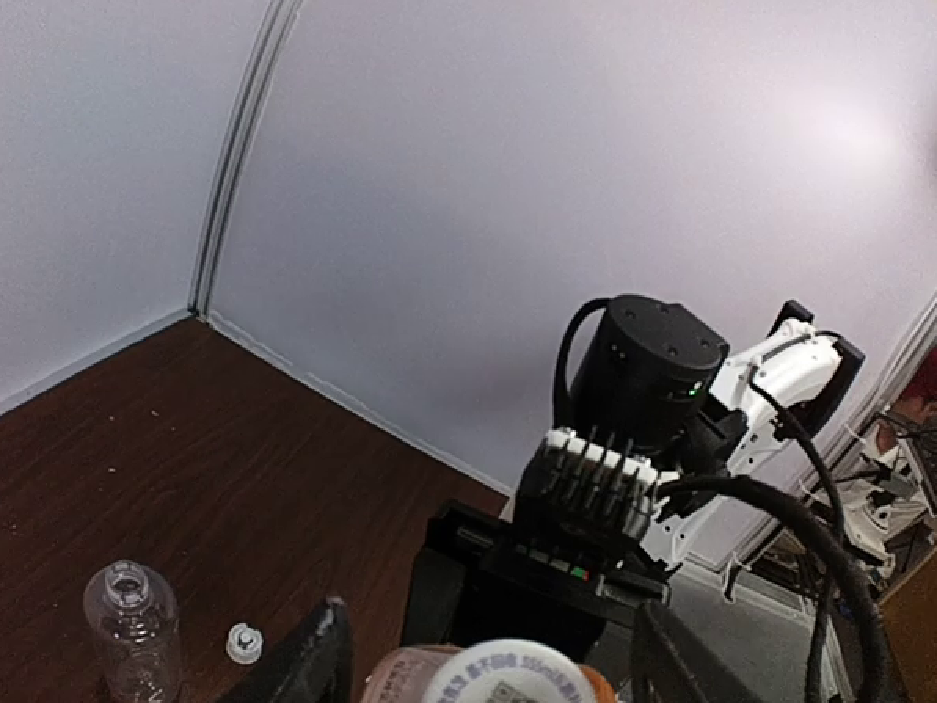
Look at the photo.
Where in the image can you see a white cap? Not visible? Then just say 'can't see it'. 510,686
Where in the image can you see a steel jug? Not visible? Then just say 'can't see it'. can't see it
Does this frame include the loose cap? Yes or no? yes
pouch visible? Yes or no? no
